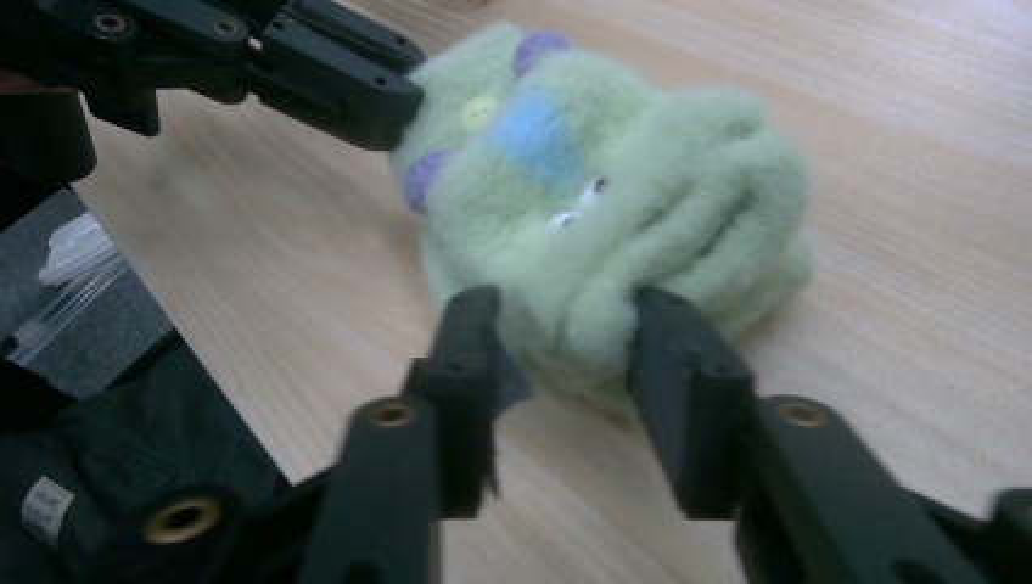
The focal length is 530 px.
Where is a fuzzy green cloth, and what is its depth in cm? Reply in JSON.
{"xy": [597, 186], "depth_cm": 12.1}
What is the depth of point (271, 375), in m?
0.17
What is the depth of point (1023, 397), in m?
0.12
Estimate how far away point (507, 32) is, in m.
0.14
